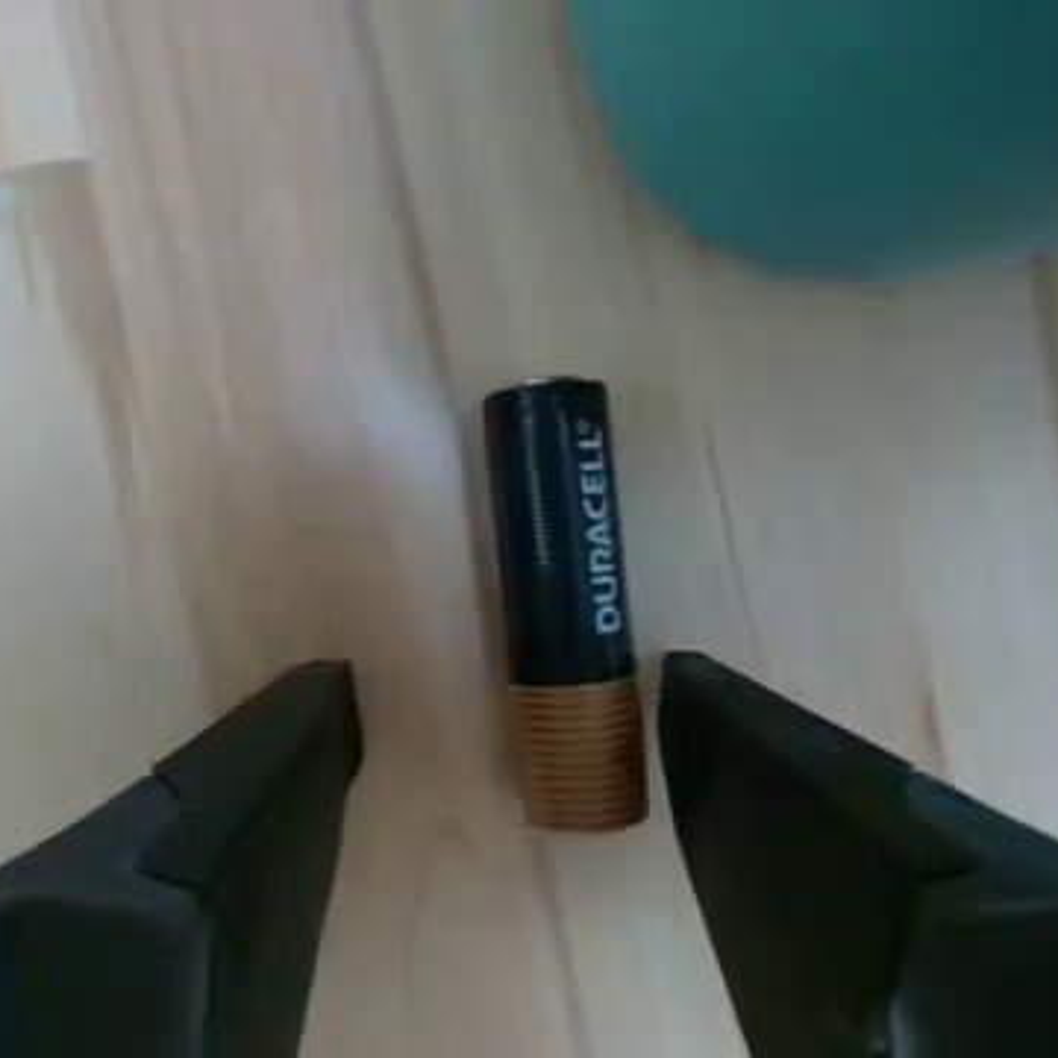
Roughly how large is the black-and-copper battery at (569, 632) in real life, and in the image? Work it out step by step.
True size ≈ 4.6 cm
Edge pixels: (542, 379), (590, 829)
Size in the image = √((590 - 542)² + (829 - 379)²) = 453 px
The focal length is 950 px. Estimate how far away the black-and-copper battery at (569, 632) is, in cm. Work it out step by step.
Depth = focal length · true size / size in the image = 950 · 4.6 / 453 = 9.6 cm
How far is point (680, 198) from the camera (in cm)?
10.2
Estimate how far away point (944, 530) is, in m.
0.11
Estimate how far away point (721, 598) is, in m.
0.11
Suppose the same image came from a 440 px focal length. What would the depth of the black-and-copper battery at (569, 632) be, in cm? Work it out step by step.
Depth = focal length · true size / size in the image = 440 · 4.6 / 453 = 4.5 cm
